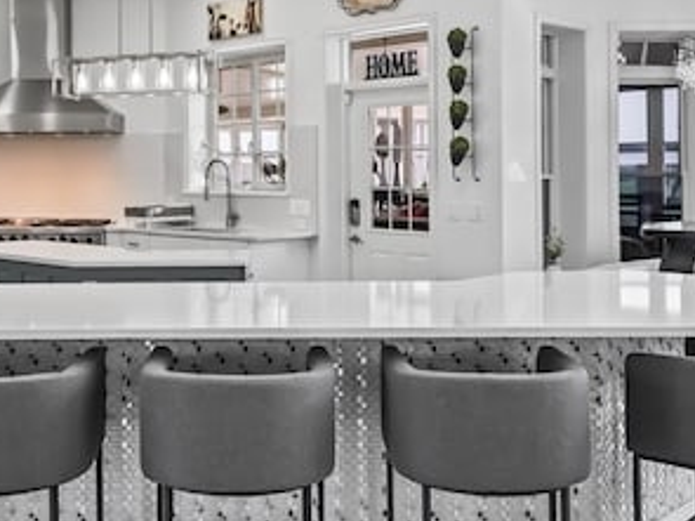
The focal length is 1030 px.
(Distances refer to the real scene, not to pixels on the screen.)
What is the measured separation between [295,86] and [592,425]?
14.2 ft

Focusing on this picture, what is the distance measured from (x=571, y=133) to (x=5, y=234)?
4.10 metres

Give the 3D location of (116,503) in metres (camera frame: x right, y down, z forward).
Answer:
(-0.71, 0.74, 3.21)

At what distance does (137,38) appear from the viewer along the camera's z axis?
800 cm

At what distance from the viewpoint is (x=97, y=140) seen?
8122mm

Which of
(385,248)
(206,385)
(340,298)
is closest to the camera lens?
(206,385)

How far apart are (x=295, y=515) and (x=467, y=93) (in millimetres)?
3523

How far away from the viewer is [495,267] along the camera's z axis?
6.14 meters

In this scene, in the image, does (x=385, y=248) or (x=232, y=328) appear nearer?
(x=232, y=328)

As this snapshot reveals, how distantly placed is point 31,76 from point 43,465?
224 inches

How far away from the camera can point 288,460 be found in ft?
8.51

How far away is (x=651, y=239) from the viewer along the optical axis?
21.6ft

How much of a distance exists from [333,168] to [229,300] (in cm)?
379

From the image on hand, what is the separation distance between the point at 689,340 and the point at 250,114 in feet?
15.4

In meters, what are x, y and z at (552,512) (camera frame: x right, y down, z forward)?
(0.55, 0.68, 2.93)

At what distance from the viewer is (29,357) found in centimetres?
312

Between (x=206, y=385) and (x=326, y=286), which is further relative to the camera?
(x=326, y=286)

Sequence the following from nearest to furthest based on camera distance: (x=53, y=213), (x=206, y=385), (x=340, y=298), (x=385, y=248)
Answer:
1. (x=206, y=385)
2. (x=340, y=298)
3. (x=385, y=248)
4. (x=53, y=213)

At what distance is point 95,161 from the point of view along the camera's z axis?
8.11m

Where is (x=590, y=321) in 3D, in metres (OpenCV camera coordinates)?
(0.65, 0.16, 2.87)

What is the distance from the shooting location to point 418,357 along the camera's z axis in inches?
126

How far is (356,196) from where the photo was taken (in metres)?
6.96

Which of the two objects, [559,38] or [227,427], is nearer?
[227,427]
